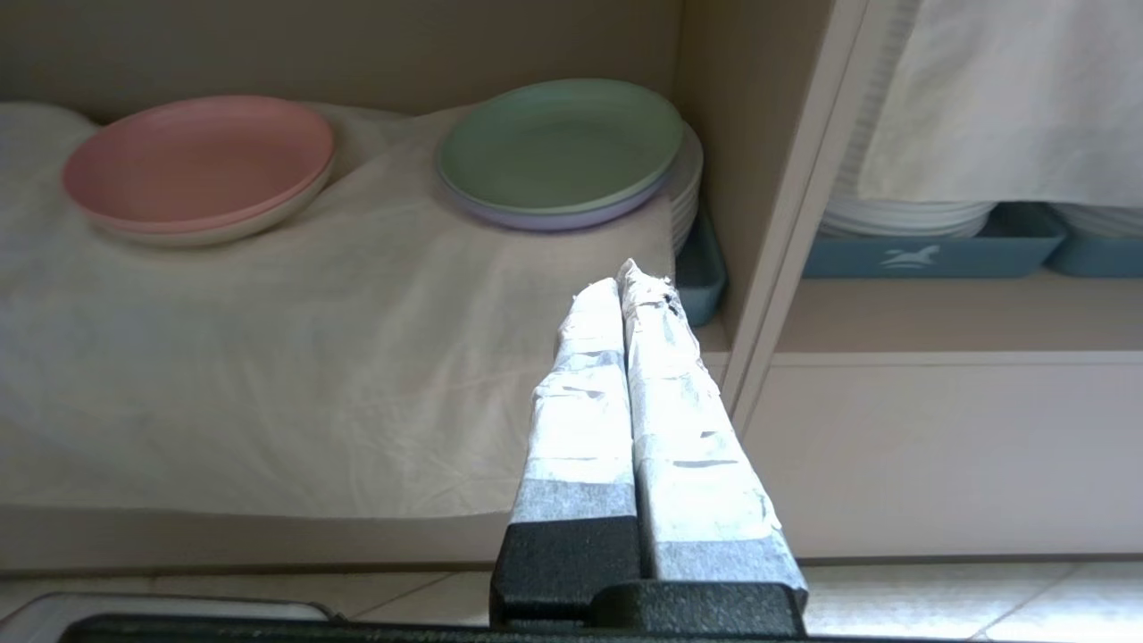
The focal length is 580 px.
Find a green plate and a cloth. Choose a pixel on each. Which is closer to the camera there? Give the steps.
Green plate: at (557, 150), depth ≈ 47.1 cm
Cloth: at (283, 373), depth ≈ 41.8 cm
Compare the depths: 41.8 < 47.1
Answer: cloth
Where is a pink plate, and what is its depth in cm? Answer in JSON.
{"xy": [200, 162], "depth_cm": 48.0}
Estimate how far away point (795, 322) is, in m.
0.45
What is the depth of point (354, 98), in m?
0.62
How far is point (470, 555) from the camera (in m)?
0.66
